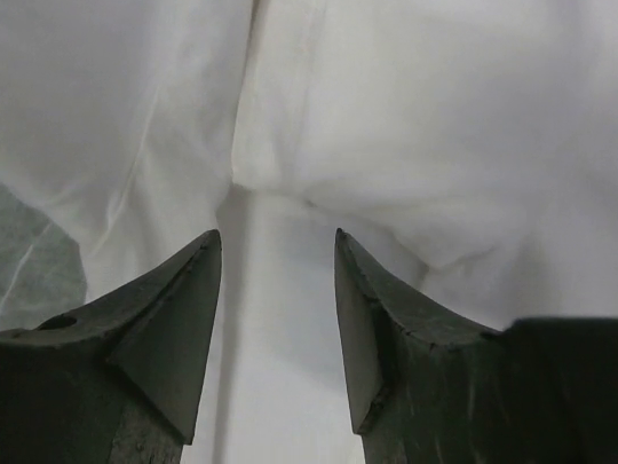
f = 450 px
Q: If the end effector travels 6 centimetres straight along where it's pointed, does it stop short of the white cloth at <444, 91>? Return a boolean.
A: False
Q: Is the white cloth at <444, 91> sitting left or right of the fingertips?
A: right
